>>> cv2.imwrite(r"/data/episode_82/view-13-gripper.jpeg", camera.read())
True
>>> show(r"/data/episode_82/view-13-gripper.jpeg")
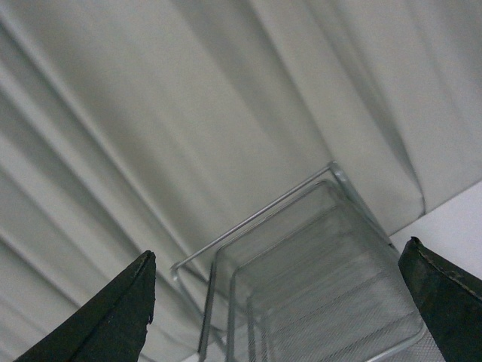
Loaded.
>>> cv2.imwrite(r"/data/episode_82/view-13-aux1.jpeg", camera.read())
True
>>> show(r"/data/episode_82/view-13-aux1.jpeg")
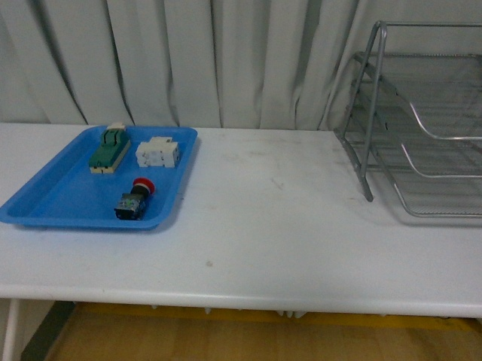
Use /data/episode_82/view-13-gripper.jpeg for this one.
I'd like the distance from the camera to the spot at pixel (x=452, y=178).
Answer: about 543 mm
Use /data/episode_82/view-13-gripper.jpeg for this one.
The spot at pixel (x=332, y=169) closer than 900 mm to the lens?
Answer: yes
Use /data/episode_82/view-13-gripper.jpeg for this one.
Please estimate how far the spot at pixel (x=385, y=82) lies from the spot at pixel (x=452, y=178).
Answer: about 231 mm
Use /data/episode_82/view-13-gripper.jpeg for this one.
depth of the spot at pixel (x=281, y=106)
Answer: about 495 mm
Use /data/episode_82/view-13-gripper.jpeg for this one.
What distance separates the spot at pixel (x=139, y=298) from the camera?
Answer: about 84 mm
